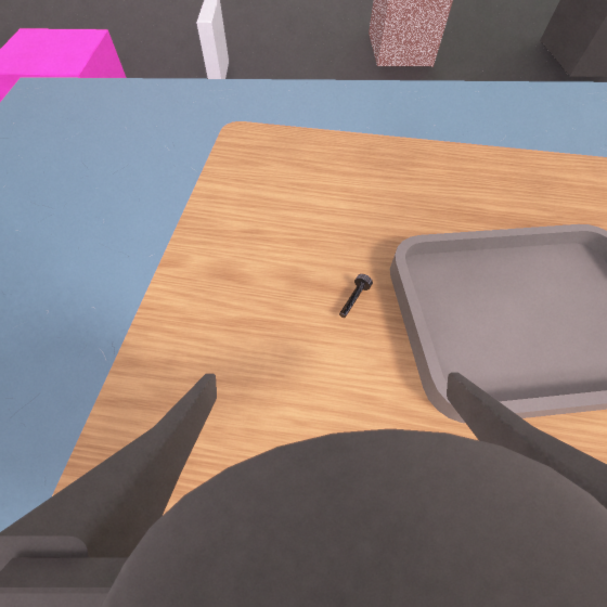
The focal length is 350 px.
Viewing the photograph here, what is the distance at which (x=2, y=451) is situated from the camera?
187 millimetres

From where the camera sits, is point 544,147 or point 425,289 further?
point 544,147

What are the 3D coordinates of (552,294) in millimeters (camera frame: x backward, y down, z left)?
(-242, -6, -172)

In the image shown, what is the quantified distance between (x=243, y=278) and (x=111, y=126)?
9.19 inches

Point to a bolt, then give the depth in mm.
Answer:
(361, 286), 237 mm

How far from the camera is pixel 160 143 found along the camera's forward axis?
0.33 metres

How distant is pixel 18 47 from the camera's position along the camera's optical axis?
70.13 inches

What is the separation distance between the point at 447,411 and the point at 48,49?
8.149 feet

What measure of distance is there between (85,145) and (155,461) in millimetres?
347

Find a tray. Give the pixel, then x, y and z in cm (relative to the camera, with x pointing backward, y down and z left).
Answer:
(508, 315), at (-23.2, 0.8, -13.6)

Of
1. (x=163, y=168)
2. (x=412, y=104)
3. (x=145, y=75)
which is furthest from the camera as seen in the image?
(x=145, y=75)

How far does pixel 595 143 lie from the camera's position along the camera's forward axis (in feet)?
1.12

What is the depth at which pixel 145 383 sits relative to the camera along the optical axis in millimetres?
208

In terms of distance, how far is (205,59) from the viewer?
1972 millimetres

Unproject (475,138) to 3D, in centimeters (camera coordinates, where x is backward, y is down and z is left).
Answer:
(-34.3, -16.1, -16.8)

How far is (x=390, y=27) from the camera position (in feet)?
6.98

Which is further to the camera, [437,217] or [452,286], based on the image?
[437,217]

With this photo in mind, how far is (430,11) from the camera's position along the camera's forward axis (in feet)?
6.77

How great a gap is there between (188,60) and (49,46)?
0.80 metres
